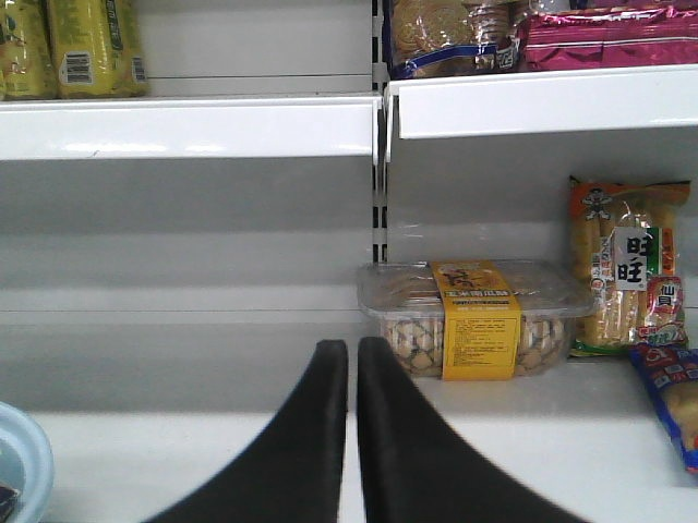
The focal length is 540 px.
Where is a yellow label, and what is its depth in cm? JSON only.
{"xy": [481, 305], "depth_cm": 52.9}
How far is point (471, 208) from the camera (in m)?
0.660
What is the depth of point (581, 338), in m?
0.601
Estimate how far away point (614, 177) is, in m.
0.635
